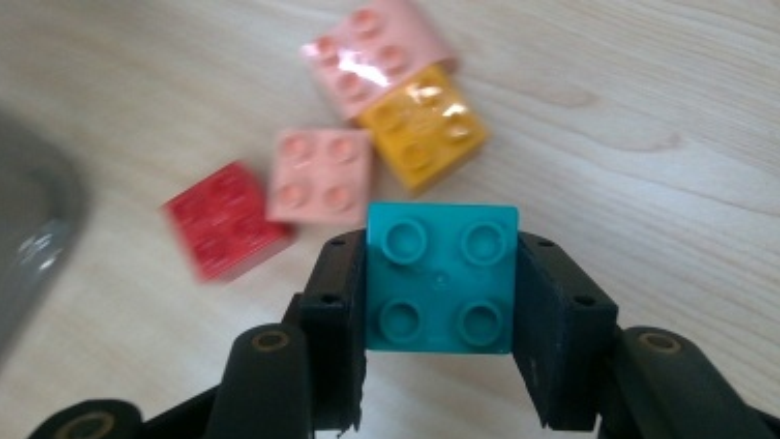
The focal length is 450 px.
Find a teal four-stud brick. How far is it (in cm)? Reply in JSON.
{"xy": [441, 278], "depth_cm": 10.4}
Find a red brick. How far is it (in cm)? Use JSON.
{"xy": [226, 220], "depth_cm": 15.7}
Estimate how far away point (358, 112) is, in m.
0.155
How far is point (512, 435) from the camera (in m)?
0.159
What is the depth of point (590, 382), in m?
0.076
